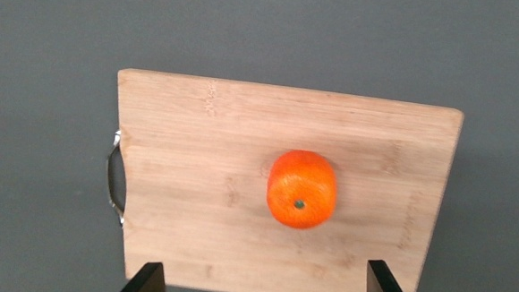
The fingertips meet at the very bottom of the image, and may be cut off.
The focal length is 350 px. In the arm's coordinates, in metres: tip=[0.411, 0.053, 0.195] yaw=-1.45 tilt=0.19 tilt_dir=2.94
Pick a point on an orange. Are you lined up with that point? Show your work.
Orange: at (301, 186)
Going straight down, the gripper lands at: (286, 182)
Gap right in the picture ≈ 0.012 m
Gap up in the picture ≈ -0.002 m
Picture right, in the arm's axes = (cos(yaw), sin(yaw)) = (cos(-1.45), sin(-1.45)) = (0.121, -0.993)
Picture up, in the arm's axes = (-sin(yaw), cos(yaw)) = (0.993, 0.121)
Move = gap right × picture right + gap up × picture up = 0.012 × (0.121, -0.993) + (-0.002) × (0.993, 0.121) = (-0.001, -0.012) m
Target = tip + move = (0.411, 0.053) + (-0.001, -0.012) = (0.410, 0.041) m
Distance to move = √((-0.001)² + (-0.012)²) = 0.012 m
Lined up (within 0.02 m)? 0.012 < 0.02, so yes
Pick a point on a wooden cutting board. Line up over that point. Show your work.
Wooden cutting board: at (203, 139)
Going straight down, the gripper lands at: (286, 182)
Gap right in the picture ≈ -0.085 m
Gap up in the picture ≈ 0.026 m
Picture right, in the arm's axes = (cos(yaw), sin(yaw)) = (cos(-1.45), sin(-1.45)) = (0.121, -0.993)
Picture up, in the arm's axes = (-sin(yaw), cos(yaw)) = (0.993, 0.121)
Move = gap right × picture right + gap up × picture up = -0.085 × (0.121, -0.993) + 0.026 × (0.993, 0.121) = (0.016, 0.088) m
Target = tip + move = (0.411, 0.053) + (0.016, 0.088) = (0.427, 0.141) m
Distance to move = √(0.016² + 0.088²) = 0.089 m
Lined up before moving (within 0.02 m)? 0.089 ≥ 0.02, so no
